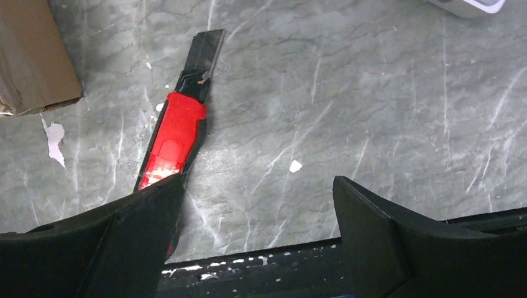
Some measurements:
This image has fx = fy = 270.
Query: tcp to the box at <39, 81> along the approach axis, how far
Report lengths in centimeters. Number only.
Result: 3.8
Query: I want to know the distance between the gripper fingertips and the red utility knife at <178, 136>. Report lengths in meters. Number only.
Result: 0.066
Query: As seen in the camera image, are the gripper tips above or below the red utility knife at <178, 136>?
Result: below
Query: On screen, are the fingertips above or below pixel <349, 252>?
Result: above
